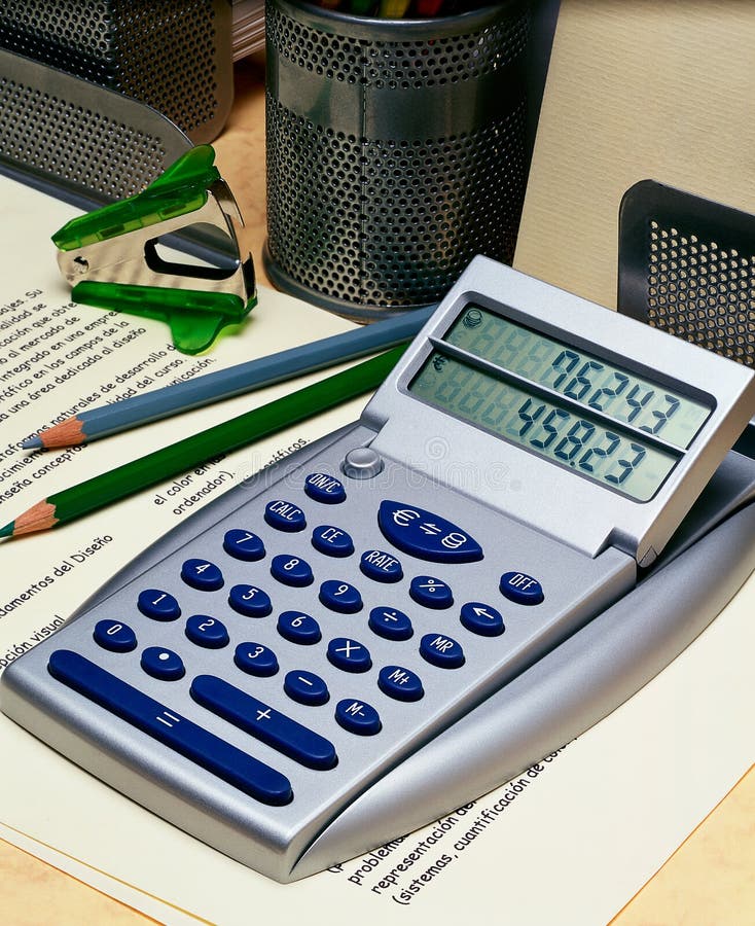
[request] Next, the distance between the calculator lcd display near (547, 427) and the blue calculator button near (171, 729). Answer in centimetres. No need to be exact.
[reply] 11 centimetres
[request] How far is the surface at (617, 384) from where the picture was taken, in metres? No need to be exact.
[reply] 0.43 metres
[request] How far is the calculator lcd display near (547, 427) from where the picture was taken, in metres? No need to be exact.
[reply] 0.43 metres
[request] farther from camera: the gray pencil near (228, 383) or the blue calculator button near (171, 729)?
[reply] the gray pencil
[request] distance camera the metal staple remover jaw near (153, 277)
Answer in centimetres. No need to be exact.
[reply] 52 centimetres
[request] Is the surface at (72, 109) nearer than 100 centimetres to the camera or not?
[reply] yes
